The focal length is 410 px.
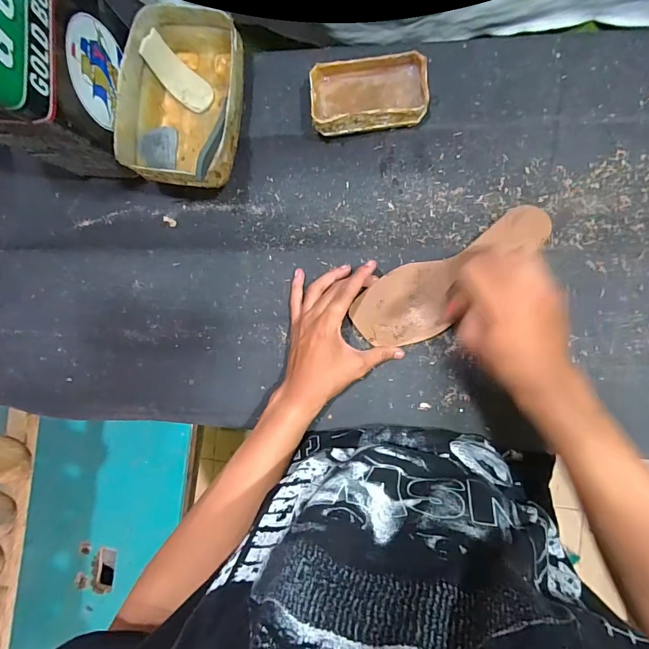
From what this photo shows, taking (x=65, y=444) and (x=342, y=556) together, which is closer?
(x=342, y=556)

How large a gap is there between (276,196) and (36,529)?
834 millimetres

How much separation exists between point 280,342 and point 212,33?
1.208ft

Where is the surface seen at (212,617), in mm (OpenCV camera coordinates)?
(-64, 167, 230)

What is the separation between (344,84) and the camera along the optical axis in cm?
47.3

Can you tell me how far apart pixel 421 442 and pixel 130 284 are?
403mm

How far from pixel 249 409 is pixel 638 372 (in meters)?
0.45

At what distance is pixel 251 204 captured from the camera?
21.12 inches

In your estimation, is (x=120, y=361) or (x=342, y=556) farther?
(x=120, y=361)

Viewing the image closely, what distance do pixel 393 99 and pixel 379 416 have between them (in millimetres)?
365

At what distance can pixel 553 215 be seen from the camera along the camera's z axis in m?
0.48

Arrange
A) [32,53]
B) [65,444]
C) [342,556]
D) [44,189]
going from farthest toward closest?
[65,444], [44,189], [32,53], [342,556]

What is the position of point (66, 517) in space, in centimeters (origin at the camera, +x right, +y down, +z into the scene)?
(-53.6, 40.1, 84.4)

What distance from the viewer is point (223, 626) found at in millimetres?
220

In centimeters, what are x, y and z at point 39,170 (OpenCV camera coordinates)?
(-38.7, -20.9, 55.0)

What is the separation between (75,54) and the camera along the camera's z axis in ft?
1.29

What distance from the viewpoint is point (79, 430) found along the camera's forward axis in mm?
834

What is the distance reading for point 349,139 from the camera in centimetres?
49.0

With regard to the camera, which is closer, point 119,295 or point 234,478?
point 234,478

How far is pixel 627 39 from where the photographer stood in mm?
454

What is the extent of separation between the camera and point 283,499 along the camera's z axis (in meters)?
0.33

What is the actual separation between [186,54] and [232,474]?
1.641 feet

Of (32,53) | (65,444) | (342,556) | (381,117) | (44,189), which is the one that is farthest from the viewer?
(65,444)
